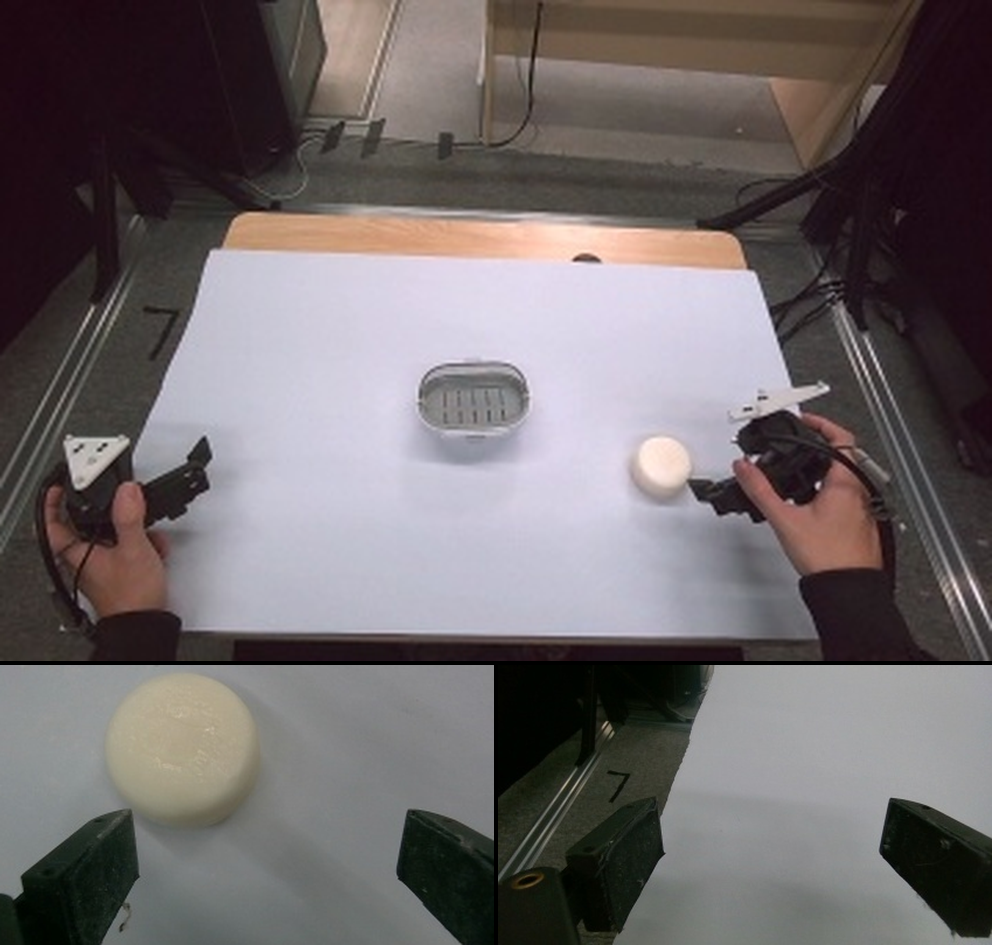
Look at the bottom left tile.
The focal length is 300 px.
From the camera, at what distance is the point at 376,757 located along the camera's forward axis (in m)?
0.151

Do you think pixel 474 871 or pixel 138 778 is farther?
pixel 138 778

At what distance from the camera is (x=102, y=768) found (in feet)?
0.499

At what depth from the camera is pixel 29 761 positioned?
0.502ft

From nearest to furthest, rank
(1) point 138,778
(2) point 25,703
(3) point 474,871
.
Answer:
(3) point 474,871, (1) point 138,778, (2) point 25,703

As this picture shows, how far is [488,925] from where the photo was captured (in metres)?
0.063

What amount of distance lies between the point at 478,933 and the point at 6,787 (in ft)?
0.642

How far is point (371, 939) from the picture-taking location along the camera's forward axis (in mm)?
137

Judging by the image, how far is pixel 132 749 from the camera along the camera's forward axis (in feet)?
0.387

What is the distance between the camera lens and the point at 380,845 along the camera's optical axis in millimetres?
144

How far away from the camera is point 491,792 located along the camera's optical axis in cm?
14.8

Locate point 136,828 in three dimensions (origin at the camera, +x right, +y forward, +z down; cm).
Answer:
(-5.4, 14.7, 1.2)

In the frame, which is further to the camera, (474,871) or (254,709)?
(254,709)

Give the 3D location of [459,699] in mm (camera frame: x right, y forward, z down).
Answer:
(110, 156, -55)

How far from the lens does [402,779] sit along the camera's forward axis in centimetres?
14.9

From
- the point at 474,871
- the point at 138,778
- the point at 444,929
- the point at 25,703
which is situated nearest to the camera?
the point at 474,871

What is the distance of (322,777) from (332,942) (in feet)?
0.254

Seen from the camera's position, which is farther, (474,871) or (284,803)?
(284,803)

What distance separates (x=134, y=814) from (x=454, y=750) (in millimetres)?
162

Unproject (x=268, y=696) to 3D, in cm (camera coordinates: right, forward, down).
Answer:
(1.1, 15.8, -5.7)

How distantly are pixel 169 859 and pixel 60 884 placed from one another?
85 mm

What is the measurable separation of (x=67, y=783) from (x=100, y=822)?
0.086 m

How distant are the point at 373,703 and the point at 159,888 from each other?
141 mm
